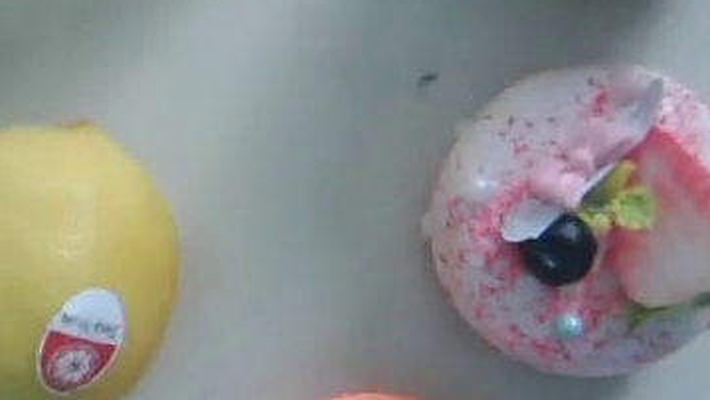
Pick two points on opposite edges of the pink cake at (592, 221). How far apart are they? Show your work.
Actual size ≈ 6.6 cm
Endpoints: (524, 82), (659, 358)
Size in the image = √((659 - 524)² + (358 - 82)²) = 307 px
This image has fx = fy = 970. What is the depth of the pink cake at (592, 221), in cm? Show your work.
Depth = focal length · actual size / size in the image = 970 · 6.6 / 307 = 20.9 cm
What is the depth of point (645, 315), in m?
0.204
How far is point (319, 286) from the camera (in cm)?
24.5
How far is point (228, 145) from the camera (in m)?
0.245
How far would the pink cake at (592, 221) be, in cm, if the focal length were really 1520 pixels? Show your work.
Depth = focal length · actual size / size in the image = 1520 · 6.6 / 307 = 32.7 cm
